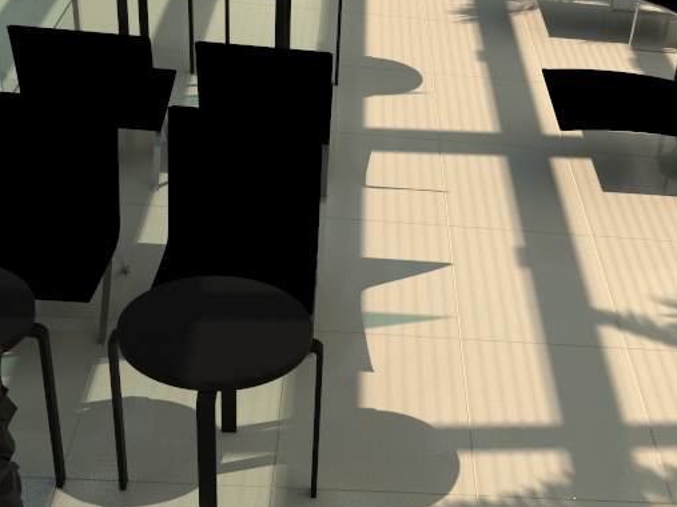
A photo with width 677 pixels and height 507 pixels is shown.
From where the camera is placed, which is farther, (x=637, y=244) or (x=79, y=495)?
(x=637, y=244)

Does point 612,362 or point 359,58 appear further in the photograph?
point 359,58

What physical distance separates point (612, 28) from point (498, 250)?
4.03 m

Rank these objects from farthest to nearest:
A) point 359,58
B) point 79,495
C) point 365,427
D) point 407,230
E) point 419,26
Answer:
point 419,26 → point 359,58 → point 407,230 → point 365,427 → point 79,495

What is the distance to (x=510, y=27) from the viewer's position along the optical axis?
9512 millimetres

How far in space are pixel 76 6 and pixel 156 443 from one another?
3350 millimetres

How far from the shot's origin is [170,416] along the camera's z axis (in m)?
4.97

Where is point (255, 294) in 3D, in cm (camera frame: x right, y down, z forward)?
(-30, 16, 440)

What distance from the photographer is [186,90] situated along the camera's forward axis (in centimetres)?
798

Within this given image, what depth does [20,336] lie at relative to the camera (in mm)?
4121

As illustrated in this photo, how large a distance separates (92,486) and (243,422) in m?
0.70

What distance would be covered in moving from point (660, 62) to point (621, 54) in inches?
12.2

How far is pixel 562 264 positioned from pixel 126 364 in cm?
241

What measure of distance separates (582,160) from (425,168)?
1.06 meters

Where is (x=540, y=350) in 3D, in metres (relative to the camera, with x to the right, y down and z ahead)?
(0.97, 0.46, 5.54)

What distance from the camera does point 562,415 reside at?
16.7 feet

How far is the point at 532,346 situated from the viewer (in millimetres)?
5572

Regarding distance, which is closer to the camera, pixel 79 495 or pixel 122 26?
pixel 79 495

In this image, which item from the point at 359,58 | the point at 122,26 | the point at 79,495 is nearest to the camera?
the point at 79,495

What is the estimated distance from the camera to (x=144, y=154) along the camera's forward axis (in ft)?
23.3

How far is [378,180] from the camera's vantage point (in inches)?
276

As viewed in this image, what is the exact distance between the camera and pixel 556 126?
7881 millimetres

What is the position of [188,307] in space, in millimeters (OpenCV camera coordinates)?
(-535, 201, 4298)
